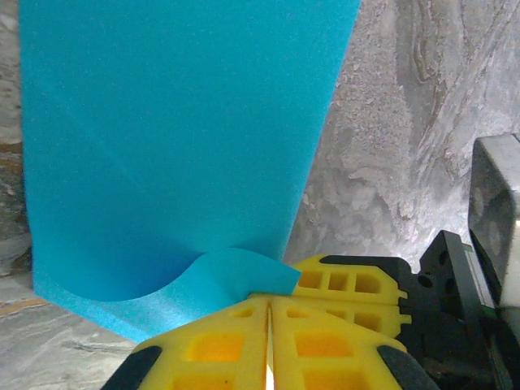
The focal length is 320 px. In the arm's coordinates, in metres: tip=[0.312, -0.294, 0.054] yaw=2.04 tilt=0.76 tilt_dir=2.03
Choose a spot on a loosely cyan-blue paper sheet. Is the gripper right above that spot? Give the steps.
Loosely cyan-blue paper sheet: at (174, 117)
Going straight down, the gripper lands at: (201, 260)
Offset right in the picture ≈ -0.005 m
Offset up in the picture ≈ 0.053 m
Picture right, in the arm's axes = (cos(yaw), sin(yaw)) = (cos(2.04), sin(2.04)) = (-0.452, 0.892)
Picture up, in the arm's axes = (-sin(yaw), cos(yaw)) = (-0.892, -0.452)
Move = offset right · picture right + offset up · picture up = -0.005 · (-0.452, 0.892) + 0.053 · (-0.892, -0.452) = (-0.045, -0.028) m
New position = tip + move = (0.312, -0.294) + (-0.045, -0.028) = (0.267, -0.322) m
Distance to move = √((-0.045)² + (-0.028)²) = 0.053 m
Lined up (within 0.02 m)? 0.053 ≥ 0.02, so no
